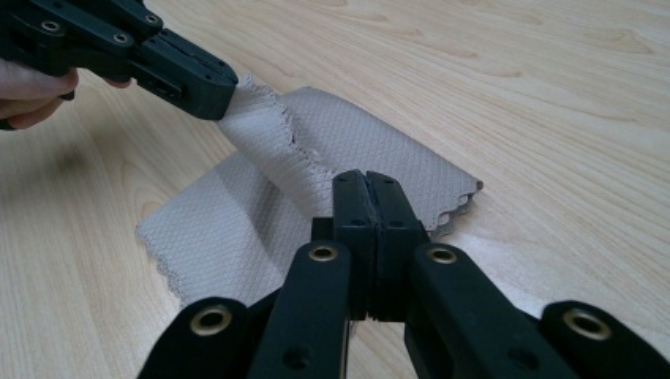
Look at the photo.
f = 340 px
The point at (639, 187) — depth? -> 0.158 m.
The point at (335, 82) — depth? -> 0.241 m.
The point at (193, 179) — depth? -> 0.209 m.
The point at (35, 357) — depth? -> 0.158 m.
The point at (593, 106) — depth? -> 0.191 m.
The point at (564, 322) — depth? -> 0.055 m.
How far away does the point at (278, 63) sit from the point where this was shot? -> 0.267 m.
